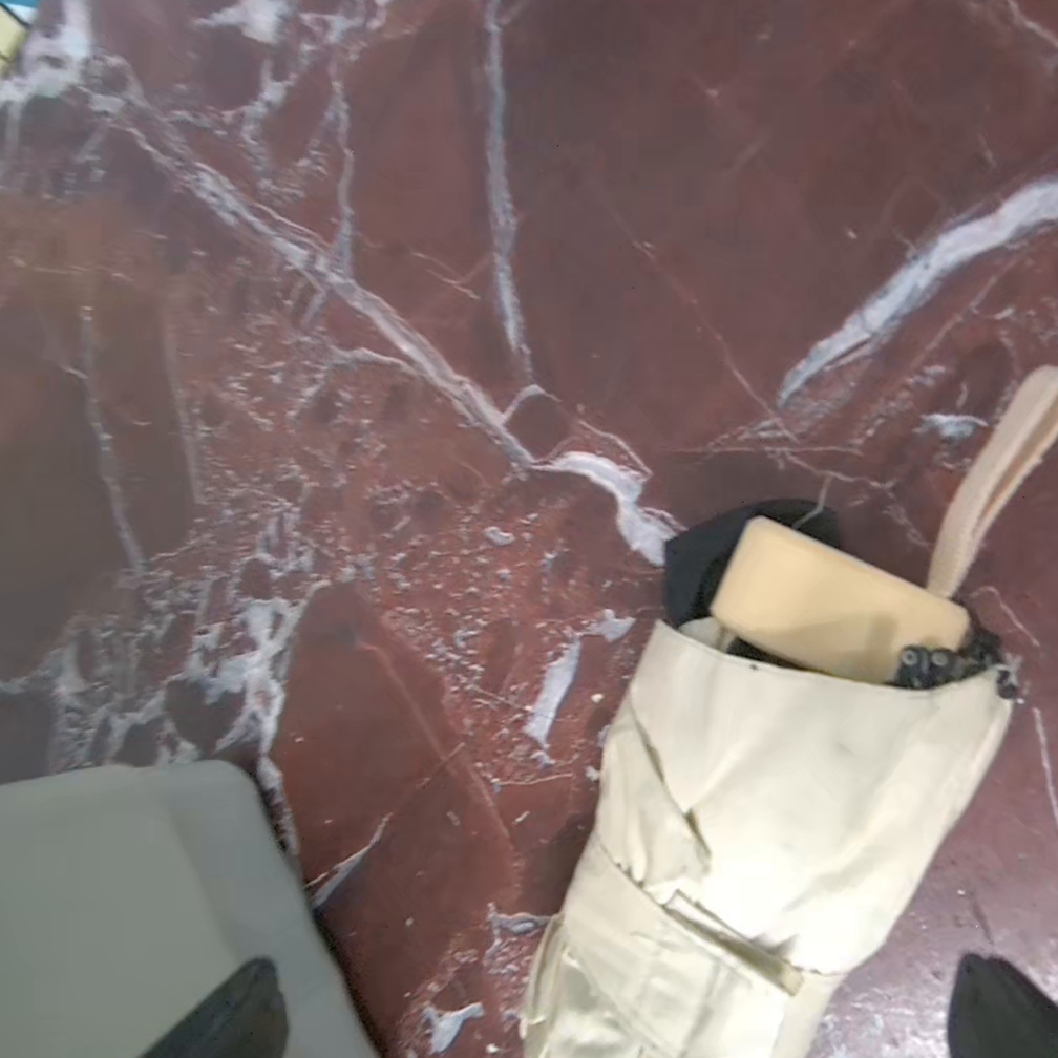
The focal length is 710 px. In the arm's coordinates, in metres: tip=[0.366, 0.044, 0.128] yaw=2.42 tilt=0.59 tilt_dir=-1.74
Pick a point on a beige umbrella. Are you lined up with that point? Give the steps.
Beige umbrella: pixel (744, 876)
Spot straight below the gripper: (719, 852)
Gap right in the image ≈ 0.005 m
Gap up in the image ≈ -0.005 m
Image right, in the arm's axes = (cos(yaw), sin(yaw)) = (cos(2.42), sin(2.42)) = (-0.751, 0.661)
Image up, in the arm's axes = (-sin(yaw), cos(yaw)) = (-0.661, -0.751)
Move = gap right · image right + gap up · image up = 0.005 · (-0.751, 0.661) + (-0.005) · (-0.661, -0.751) = (0.000, 0.007) m
Target = tip + move = (0.366, 0.044) + (0.000, 0.007) = (0.366, 0.051) m
Distance to move = √(0.000² + 0.007²) = 0.007 m
Lined up (within 0.02 m)? 0.007 < 0.02, so yes
